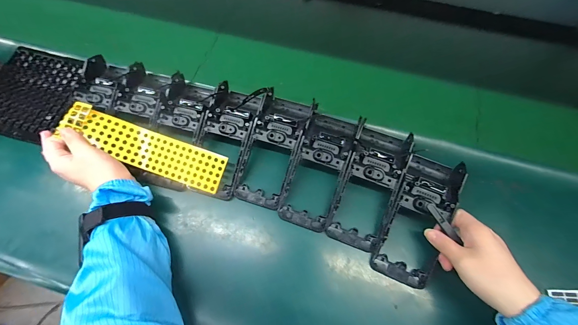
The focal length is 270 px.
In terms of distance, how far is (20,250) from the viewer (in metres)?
0.368

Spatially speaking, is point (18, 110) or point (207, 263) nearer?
point (207, 263)

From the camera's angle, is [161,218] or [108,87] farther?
[108,87]

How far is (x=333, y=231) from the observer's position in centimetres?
37.4

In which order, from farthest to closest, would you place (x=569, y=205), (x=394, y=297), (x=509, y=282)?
(x=569, y=205) > (x=394, y=297) > (x=509, y=282)

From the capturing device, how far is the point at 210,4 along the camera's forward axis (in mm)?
684

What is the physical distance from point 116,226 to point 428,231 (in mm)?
382

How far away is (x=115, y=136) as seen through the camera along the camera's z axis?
1.264 feet

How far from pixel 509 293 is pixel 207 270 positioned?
345 mm

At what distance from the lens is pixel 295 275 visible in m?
0.370

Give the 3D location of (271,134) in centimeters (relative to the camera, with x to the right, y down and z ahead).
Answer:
(-2.6, -4.1, 39.7)

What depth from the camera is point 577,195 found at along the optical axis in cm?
37.6

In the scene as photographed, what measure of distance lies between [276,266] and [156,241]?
0.160m

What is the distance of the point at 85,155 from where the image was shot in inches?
13.42

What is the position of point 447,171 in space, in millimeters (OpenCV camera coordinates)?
(235, 14, 398)

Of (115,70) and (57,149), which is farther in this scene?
(115,70)

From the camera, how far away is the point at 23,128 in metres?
0.437

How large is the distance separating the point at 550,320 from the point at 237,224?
1.143 ft

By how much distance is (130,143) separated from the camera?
0.392 meters

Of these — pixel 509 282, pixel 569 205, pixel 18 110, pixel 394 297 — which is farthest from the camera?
pixel 18 110

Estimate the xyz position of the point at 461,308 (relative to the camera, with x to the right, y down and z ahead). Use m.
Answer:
(0.213, 0.180, 0.330)

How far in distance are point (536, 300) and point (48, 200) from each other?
62.7 centimetres

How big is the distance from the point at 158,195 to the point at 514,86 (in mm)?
1060
